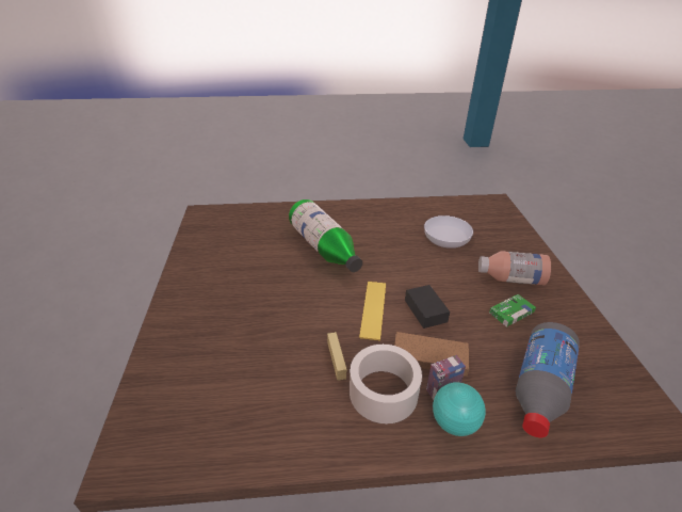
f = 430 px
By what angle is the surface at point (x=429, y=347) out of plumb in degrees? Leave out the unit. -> 90
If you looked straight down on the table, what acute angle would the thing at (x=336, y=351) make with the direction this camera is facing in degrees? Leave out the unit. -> 13
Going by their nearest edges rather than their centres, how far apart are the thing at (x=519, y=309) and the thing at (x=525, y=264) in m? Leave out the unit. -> 0.03
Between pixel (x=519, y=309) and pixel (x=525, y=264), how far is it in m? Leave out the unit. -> 0.09
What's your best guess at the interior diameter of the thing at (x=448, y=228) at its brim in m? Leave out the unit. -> 0.10
